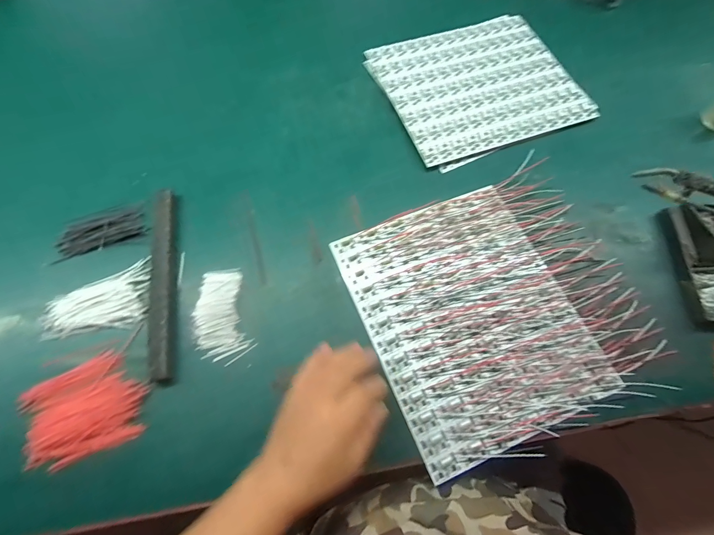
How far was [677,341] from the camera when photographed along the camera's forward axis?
0.454 meters

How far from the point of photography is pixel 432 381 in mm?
412

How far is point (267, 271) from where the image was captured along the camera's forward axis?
0.451 m

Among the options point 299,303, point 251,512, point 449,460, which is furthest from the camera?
point 299,303

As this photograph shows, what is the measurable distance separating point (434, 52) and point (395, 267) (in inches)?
15.35

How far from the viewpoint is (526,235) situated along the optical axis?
485mm

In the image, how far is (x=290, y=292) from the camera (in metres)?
0.445

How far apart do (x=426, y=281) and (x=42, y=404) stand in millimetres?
438

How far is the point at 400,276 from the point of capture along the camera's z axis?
455 millimetres

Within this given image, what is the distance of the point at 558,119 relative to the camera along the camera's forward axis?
1.827ft

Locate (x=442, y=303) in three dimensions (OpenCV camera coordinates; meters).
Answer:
(0.104, 0.043, 0.446)

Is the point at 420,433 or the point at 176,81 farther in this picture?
the point at 176,81

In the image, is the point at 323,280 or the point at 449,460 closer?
the point at 449,460

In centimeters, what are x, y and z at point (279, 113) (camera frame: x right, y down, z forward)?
(-11.9, -23.6, 55.9)

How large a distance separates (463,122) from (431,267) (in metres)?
0.238

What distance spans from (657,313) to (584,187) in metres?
0.191

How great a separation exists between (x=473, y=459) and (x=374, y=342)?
15.7 centimetres

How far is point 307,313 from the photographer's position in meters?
0.438

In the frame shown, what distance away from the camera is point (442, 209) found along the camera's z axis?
1.620ft

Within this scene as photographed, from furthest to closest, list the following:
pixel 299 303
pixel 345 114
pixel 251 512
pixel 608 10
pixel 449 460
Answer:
pixel 608 10, pixel 345 114, pixel 299 303, pixel 449 460, pixel 251 512

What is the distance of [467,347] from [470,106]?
1.196ft

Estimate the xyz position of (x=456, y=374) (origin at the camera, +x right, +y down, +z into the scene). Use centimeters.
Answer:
(11.2, 12.0, 41.7)

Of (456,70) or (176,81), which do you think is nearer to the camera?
(456,70)
